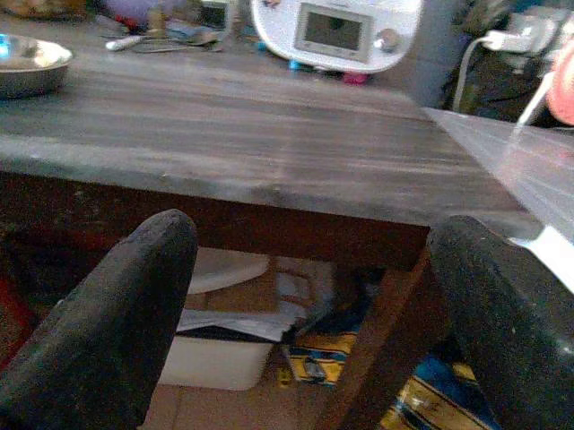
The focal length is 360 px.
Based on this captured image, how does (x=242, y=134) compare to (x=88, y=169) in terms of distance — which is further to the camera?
(x=242, y=134)

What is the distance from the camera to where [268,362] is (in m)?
0.900

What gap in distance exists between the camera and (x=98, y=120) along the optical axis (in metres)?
0.299

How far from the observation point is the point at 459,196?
1.008 feet

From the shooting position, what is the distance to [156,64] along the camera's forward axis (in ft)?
1.531

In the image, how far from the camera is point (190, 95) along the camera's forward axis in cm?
39.1

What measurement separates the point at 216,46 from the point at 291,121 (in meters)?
0.316

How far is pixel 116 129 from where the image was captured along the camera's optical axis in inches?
11.46

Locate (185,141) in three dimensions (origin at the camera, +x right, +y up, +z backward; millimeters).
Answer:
(-83, 57, -296)

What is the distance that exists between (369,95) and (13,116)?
1.449 ft

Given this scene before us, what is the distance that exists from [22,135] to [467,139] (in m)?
0.456

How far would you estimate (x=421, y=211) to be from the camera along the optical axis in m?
0.280

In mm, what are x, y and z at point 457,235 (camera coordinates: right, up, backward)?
(41, -6, -88)

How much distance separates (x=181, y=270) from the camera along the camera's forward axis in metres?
0.087

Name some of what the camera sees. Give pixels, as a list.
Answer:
- bowl (27, 64)

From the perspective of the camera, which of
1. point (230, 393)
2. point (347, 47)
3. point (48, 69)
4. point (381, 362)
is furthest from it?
point (230, 393)

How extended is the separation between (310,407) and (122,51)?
0.805 meters

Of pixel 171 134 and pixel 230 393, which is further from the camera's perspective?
pixel 230 393
